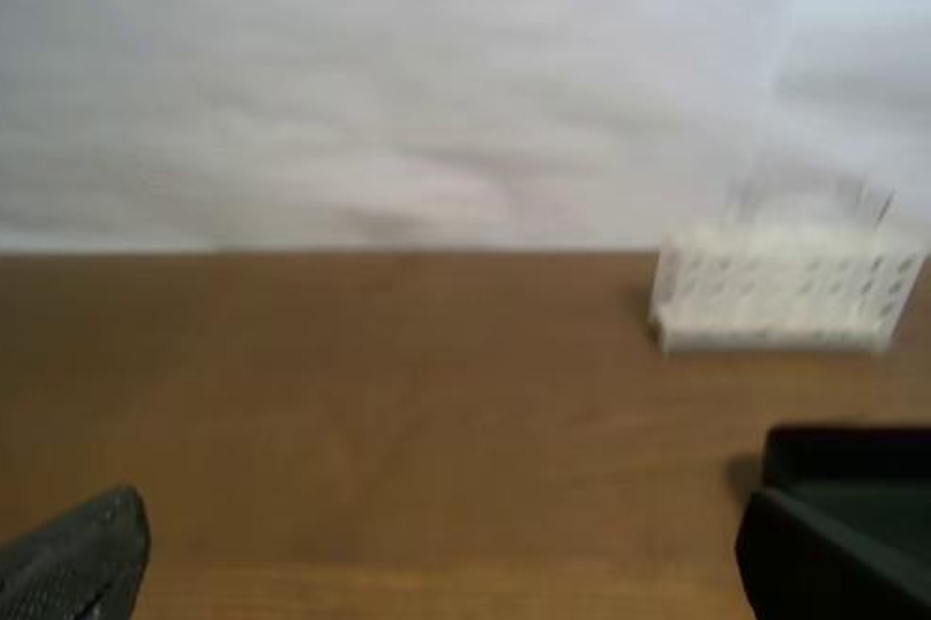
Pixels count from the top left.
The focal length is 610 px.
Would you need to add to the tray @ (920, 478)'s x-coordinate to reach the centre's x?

no

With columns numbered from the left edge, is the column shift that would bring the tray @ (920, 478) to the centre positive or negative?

negative

